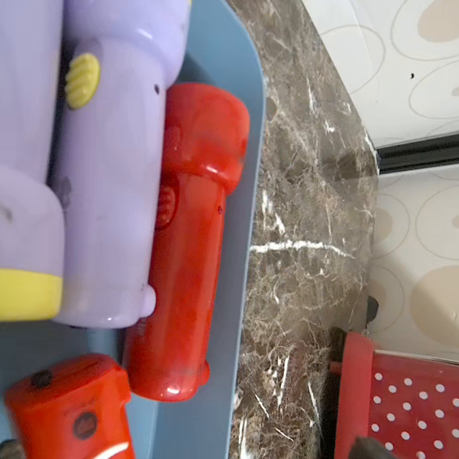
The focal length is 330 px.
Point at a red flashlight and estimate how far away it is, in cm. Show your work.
Location: (208, 118)
Opposite edges: (160, 400), (211, 87)
Span in pixels = √((211 - 160)² + (400 - 87)²) = 317 px
Physical span ≈ 11.9 cm
Depth = focal length × physical span / span in pixels = 330 × 11.9 / 317 = 12.4 cm
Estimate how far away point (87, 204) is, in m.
0.100
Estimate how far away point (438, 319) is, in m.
0.465
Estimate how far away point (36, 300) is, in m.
0.082
